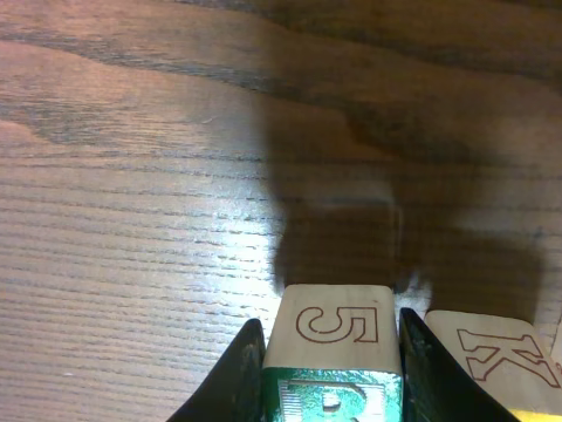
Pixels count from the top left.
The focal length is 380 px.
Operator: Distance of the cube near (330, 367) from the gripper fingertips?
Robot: Something like 1.8 cm.
